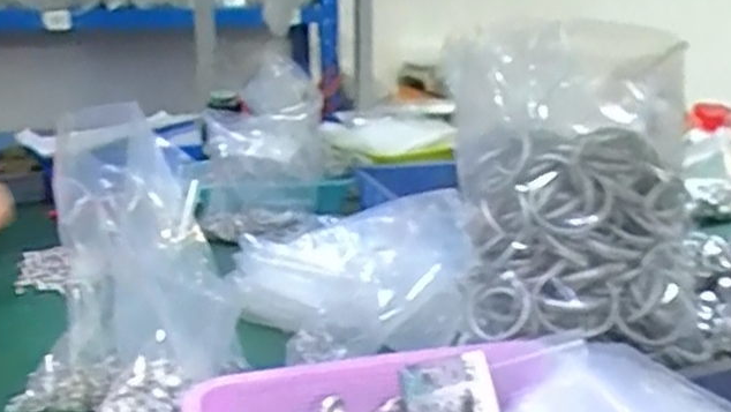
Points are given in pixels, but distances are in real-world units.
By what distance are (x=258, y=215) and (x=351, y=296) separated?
0.420m

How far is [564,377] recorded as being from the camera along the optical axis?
0.619 metres

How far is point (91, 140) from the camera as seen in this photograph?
1443mm

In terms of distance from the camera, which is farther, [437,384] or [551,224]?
[551,224]

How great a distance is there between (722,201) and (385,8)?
3.711ft

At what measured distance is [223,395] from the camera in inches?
22.53

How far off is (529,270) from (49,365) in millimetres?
427

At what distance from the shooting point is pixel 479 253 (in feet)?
2.474

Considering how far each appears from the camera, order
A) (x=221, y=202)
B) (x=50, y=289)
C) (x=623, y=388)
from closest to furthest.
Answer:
(x=623, y=388) < (x=50, y=289) < (x=221, y=202)

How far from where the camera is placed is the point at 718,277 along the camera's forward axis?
0.864 metres

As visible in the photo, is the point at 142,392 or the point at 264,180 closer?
the point at 142,392

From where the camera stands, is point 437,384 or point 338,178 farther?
point 338,178

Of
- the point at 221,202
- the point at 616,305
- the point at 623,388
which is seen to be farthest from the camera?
the point at 221,202

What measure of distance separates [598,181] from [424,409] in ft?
0.799

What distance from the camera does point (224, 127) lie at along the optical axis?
51.11 inches

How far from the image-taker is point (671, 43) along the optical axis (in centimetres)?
72.3

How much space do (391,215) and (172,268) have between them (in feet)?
1.025

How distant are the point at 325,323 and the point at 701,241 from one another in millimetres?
493

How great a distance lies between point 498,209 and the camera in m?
0.741

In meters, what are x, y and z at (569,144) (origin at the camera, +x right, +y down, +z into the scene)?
(0.178, -0.053, 0.715)

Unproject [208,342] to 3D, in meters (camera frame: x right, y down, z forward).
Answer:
(-0.131, 0.114, 0.682)

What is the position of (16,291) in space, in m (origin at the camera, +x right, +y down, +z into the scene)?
(-0.419, 0.102, 0.979)

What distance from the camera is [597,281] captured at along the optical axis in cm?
69.4
